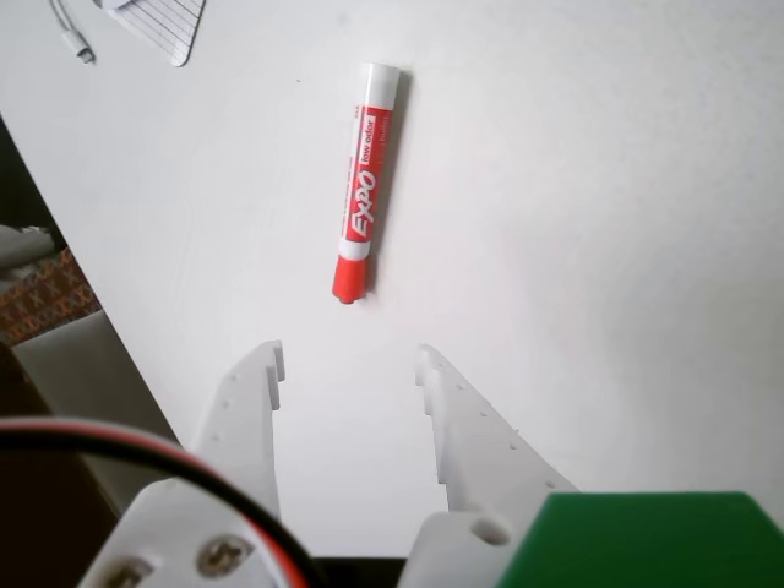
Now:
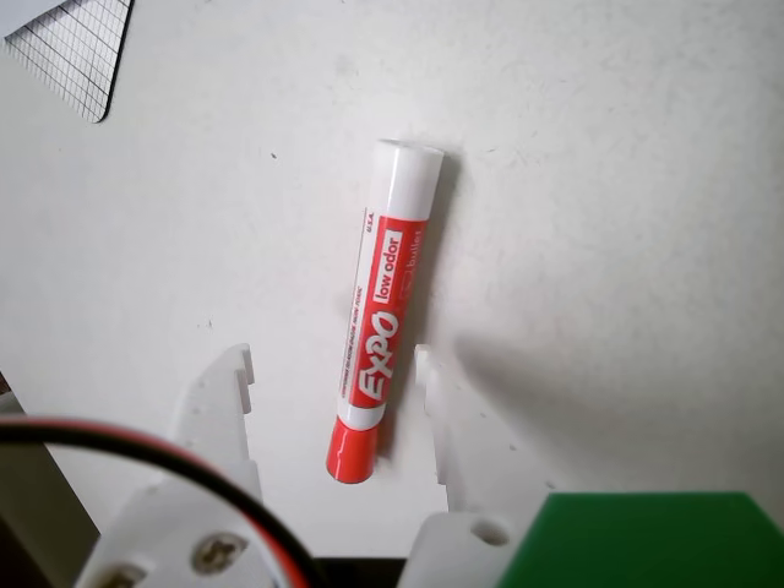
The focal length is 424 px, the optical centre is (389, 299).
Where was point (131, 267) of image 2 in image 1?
[199, 171]
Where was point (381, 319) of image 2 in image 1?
[364, 176]
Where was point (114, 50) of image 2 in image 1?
[195, 15]
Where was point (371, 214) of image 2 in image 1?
[357, 106]
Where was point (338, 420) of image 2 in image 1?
[339, 256]
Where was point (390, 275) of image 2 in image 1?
[369, 145]
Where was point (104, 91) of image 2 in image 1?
[187, 43]
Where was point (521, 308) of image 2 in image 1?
[450, 169]
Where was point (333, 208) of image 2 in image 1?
[336, 113]
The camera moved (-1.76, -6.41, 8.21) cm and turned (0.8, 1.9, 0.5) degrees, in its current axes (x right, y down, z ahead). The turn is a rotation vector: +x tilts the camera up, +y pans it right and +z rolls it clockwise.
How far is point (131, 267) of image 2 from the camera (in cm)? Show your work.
Match in image 1: (199, 171)
Lens distortion: small
Corrected for the turn = (199, 171) rotated by (-0.8, -1.9, -0.5) degrees = (182, 177)
Parallax in y = 177 - 267 = -90 px
Pixels from centre = 177 - 299 = -122 px
Depth = (focal length * move down - pixels from centre * move ahead) / parallax = (424 * (-6.41) - (-122) * 8.21) / (-90) = (-2717.84 - (-1001.62)) / (-90) = -1716.22 / (-90) = 19.1 cm
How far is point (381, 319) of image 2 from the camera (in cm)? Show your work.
Match in image 1: (364, 176)
Lens distortion: small
Corrected for the turn = (364, 176) rotated by (-0.8, -1.9, -0.5) degrees = (349, 182)
Parallax in y = 182 - 319 = -137 px
Pixels from centre = 182 - 299 = -117 px
Depth = (focal length * move down - pixels from centre * move ahead) / parallax = (424 * (-6.41) - (-117) * 8.21) / (-137) = (-2717.84 - (-960.57)) / (-137) = -1757.27 / (-137) = 12.8 cm
